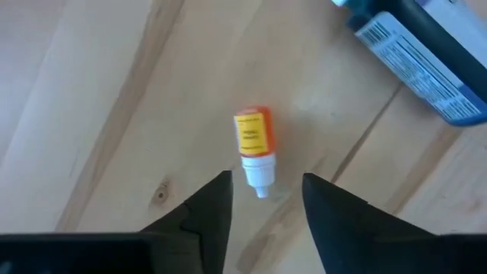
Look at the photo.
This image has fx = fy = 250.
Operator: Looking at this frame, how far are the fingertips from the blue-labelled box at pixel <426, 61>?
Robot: I'd put it at 83 millimeters.
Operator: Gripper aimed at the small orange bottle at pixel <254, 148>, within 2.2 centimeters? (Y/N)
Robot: Y.
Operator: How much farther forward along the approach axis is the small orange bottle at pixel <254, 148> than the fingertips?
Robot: Roughly 15 millimeters ahead of the tips.
